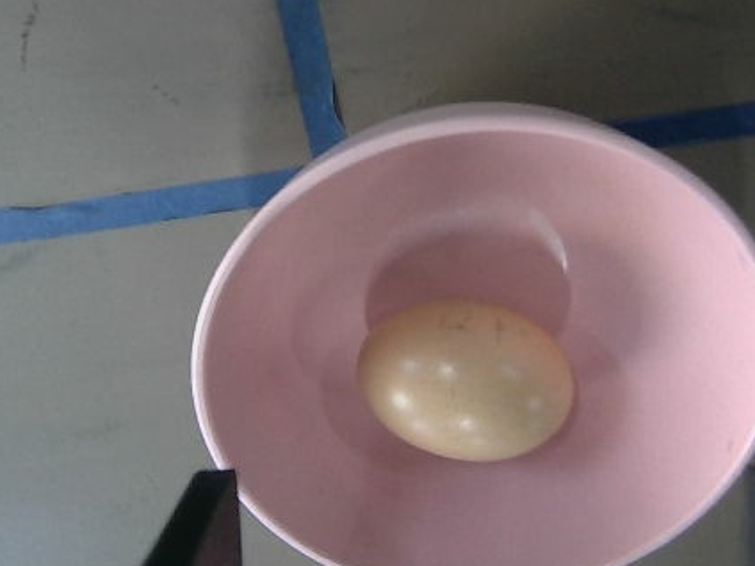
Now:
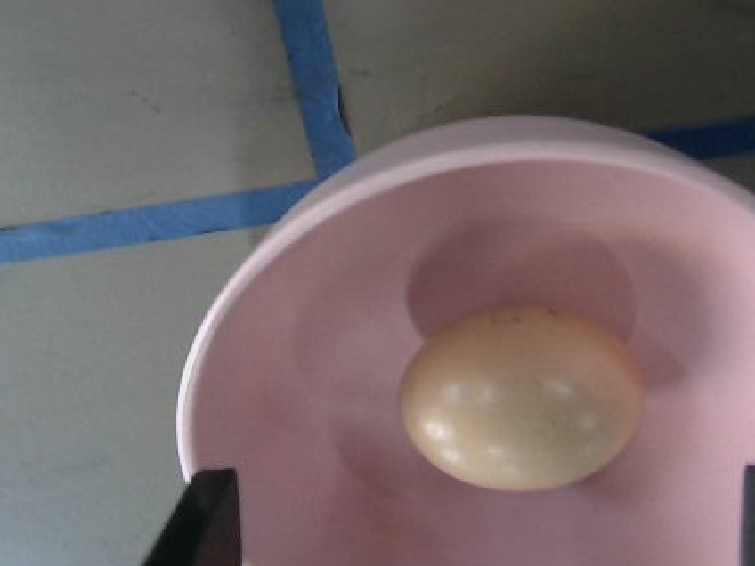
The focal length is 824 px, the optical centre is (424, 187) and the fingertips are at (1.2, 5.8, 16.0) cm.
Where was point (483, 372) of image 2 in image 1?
[441, 346]
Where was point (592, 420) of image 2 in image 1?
[537, 398]
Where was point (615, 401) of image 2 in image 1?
[559, 377]
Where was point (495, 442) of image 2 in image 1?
[454, 415]
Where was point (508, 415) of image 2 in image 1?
[463, 391]
